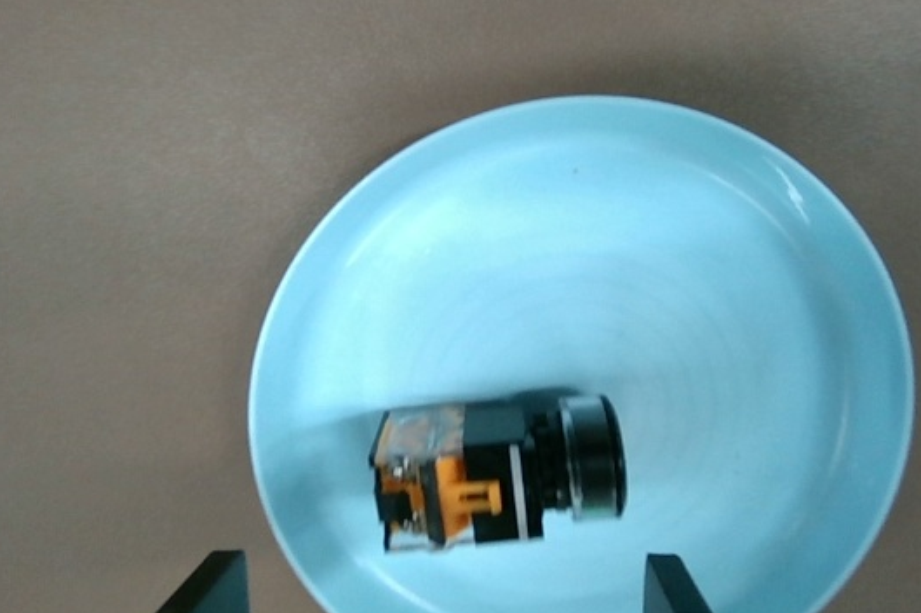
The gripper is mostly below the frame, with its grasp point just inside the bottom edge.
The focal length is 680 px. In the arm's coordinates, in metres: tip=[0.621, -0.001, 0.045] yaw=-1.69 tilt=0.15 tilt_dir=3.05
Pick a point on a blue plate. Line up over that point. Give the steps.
Blue plate: at (761, 222)
Spot straight below the gripper: (448, 558)
Error right in the image ≈ 0.088 m
Error up in the image ≈ 0.084 m
Image right, in the arm's axes = (cos(yaw), sin(yaw)) = (cos(-1.69), sin(-1.69)) = (-0.119, -0.993)
Image up, in the arm's axes = (-sin(yaw), cos(yaw)) = (0.993, -0.119)
Move = error right · image right + error up · image up = 0.088 · (-0.119, -0.993) + 0.084 · (0.993, -0.119) = (0.073, -0.097) m
Target = tip + move = (0.621, -0.001) + (0.073, -0.097) = (0.694, -0.098) m
Distance to move = √(0.073² + (-0.097)²) = 0.121 m
Already lined up (within 0.02 m)? 0.121 ≥ 0.02, so no
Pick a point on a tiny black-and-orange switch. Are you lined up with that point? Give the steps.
Tiny black-and-orange switch: at (497, 474)
Spot straight below the gripper: (448, 558)
Error right in the image ≈ 0.013 m
Error up in the image ≈ 0.024 m
Image right, in the arm's axes = (cos(yaw), sin(yaw)) = (cos(-1.69), sin(-1.69)) = (-0.119, -0.993)
Image up, in the arm's axes = (-sin(yaw), cos(yaw)) = (0.993, -0.119)
Move = error right · image right + error up · image up = 0.013 · (-0.119, -0.993) + 0.024 · (0.993, -0.119) = (0.022, -0.016) m
Target = tip + move = (0.621, -0.001) + (0.022, -0.016) = (0.643, -0.017) m
Distance to move = √(0.022² + (-0.016)²) = 0.027 m
Lined up (within 0.02 m)? 0.027 ≥ 0.02, so no
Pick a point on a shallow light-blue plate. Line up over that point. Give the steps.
Shallow light-blue plate: at (761, 274)
Spot straight below the gripper: (448, 558)
Error right in the image ≈ 0.089 m
Error up in the image ≈ 0.069 m
Image right, in the arm's axes = (cos(yaw), sin(yaw)) = (cos(-1.69), sin(-1.69)) = (-0.119, -0.993)
Image up, in the arm's axes = (-sin(yaw), cos(yaw)) = (0.993, -0.119)
Move = error right · image right + error up · image up = 0.089 · (-0.119, -0.993) + 0.069 · (0.993, -0.119) = (0.058, -0.097) m
Target = tip + move = (0.621, -0.001) + (0.058, -0.097) = (0.679, -0.098) m
Distance to move = √(0.058² + (-0.097)²) = 0.113 m
Already lined up (within 0.02 m)? 0.113 ≥ 0.02, so no
